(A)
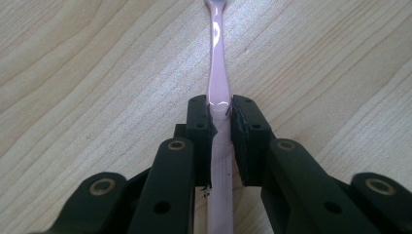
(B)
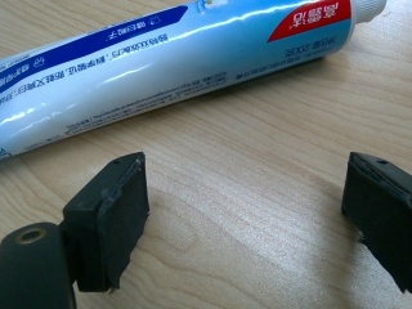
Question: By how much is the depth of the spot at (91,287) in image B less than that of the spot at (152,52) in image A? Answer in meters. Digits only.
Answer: 0.048

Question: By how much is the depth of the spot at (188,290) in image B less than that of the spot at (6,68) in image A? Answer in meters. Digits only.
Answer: 0.021

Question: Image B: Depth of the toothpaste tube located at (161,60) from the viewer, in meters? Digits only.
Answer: 0.108

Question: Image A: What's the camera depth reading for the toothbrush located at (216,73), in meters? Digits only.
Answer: 0.113

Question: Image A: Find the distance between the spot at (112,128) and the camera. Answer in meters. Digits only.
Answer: 0.114

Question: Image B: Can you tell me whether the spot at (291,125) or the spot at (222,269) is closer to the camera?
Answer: spot at (222,269)

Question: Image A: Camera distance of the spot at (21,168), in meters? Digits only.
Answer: 0.113

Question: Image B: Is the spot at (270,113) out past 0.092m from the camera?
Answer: Yes

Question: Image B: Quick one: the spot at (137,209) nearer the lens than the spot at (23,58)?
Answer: Yes

